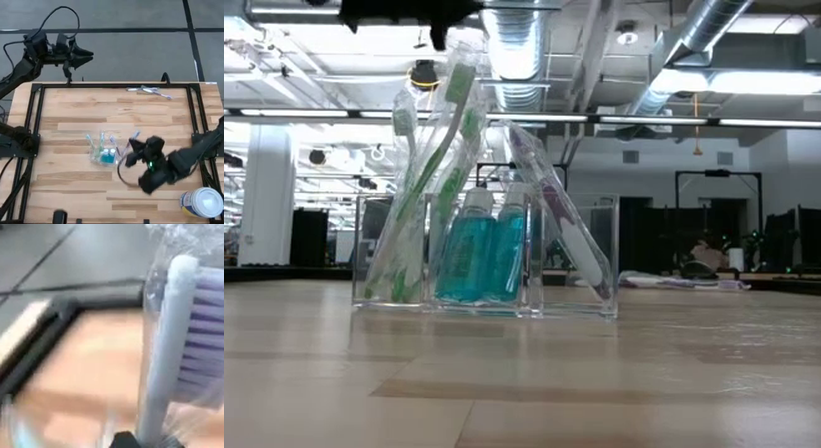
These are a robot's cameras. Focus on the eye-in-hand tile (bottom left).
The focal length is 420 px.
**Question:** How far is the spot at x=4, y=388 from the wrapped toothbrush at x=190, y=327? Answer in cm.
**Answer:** ~62 cm

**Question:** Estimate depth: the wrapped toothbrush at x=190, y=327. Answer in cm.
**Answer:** ~9 cm

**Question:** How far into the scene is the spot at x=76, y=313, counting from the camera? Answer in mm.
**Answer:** ~782 mm

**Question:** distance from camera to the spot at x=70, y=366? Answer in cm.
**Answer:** ~67 cm

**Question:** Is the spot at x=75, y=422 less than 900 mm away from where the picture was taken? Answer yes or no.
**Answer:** yes

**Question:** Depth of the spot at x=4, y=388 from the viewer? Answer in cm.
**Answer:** ~67 cm

